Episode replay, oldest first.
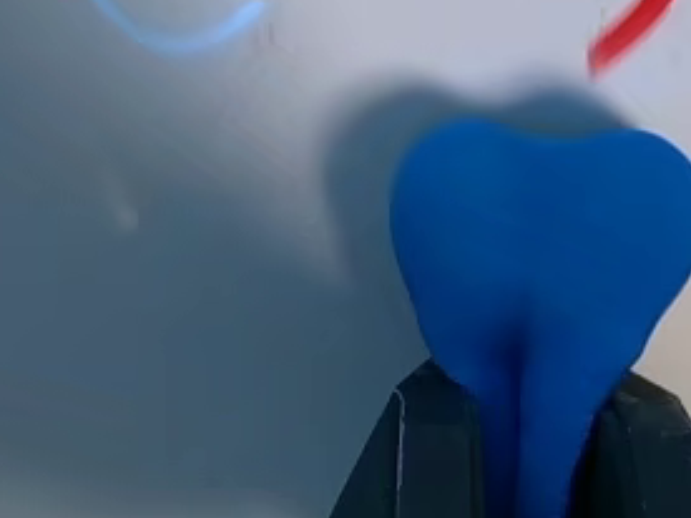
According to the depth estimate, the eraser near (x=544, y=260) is 104 mm from the camera.
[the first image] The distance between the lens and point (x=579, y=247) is 104 mm.
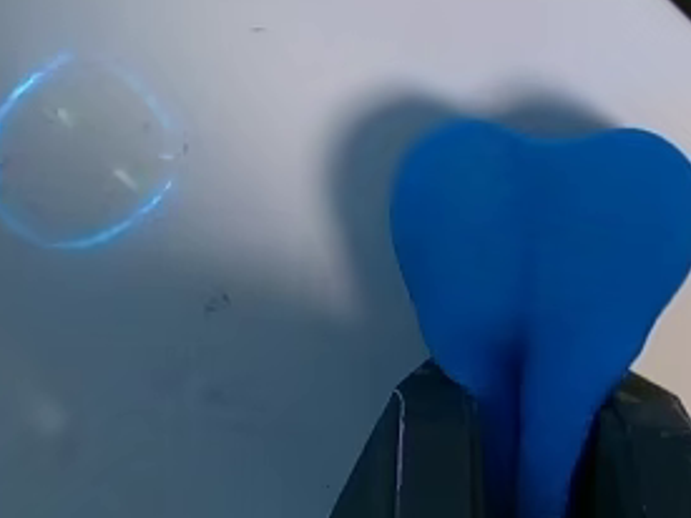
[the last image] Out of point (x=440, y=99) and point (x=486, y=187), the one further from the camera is point (x=440, y=99).
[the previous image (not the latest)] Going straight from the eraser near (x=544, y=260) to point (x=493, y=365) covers 13 mm.
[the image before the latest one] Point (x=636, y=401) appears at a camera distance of 103 mm.
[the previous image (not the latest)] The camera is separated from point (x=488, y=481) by 105 mm.
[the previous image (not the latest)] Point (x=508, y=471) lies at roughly 105 mm from the camera.
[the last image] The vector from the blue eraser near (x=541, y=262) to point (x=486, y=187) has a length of 10 mm.
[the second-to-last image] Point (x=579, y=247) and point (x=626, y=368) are 14 mm apart.
